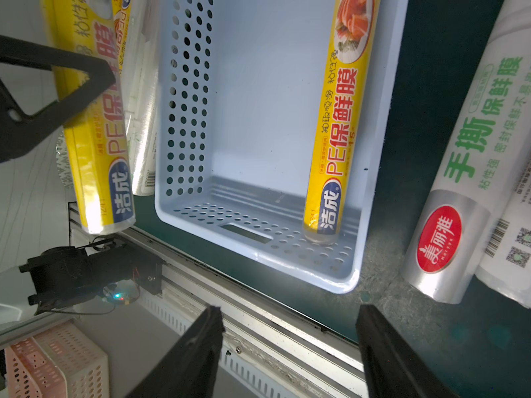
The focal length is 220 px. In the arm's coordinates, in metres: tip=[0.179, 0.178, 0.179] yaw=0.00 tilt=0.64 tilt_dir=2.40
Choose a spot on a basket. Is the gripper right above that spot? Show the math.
Basket: at (243, 53)
Going straight down, the gripper lands at: (349, 250)
Gap right in the picture: about -0.149 m
Gap up in the picture: about 0.215 m
Picture right, in the arm's axes = (cos(yaw), sin(yaw)) = (cos(0.00), sin(0.00)) = (1.000, 0.000)
Picture up, in the arm's axes = (-sin(yaw), cos(yaw)) = (0.000, 1.000)
Move = gap right * picture right + gap up * picture up = -0.149 * (1.000, 0.000) + 0.215 * (0.000, 1.000) = (-0.149, 0.215) m
Goal = tip + move = (0.179, 0.178) + (-0.149, 0.215) = (0.030, 0.393) m
Distance to move = sqrt((-0.149)^2 + 0.215^2) = 0.262 m
Lined up (within 0.02 m)? 0.262 >= 0.02, so no
